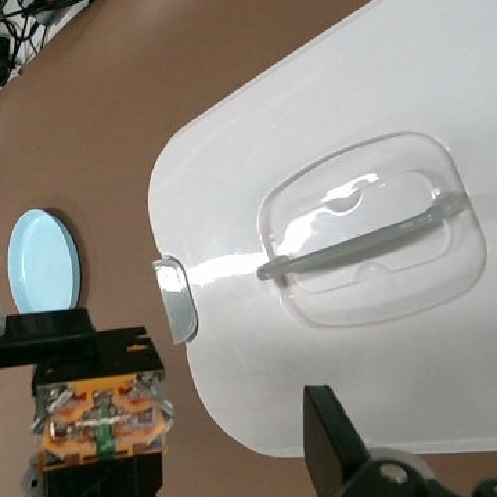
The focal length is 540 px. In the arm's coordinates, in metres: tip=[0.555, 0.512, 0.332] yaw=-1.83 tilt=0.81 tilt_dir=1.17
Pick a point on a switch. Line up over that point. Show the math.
Switch: pixel (101, 421)
Going straight down, the gripper lands at: (396, 304)
Gap right in the picture ≈ -0.023 m
Gap up in the picture ≈ -0.014 m
Picture right, in the arm's axes = (cos(yaw), sin(yaw)) = (cos(-1.83), sin(-1.83)) = (-0.256, -0.967)
Picture up, in the arm's axes = (-sin(yaw), cos(yaw)) = (0.967, -0.256)
Move = gap right * picture right + gap up * picture up = -0.023 * (-0.256, -0.967) + (-0.014) * (0.967, -0.256) = (-0.008, 0.026) m
New position = tip + move = (0.555, 0.512) + (-0.008, 0.026) = (0.547, 0.538) m
Length of the move = sqrt((-0.008)^2 + 0.026^2) = 0.027 m
Lined up before the move (within 0.02 m)? 0.027 >= 0.02, so no
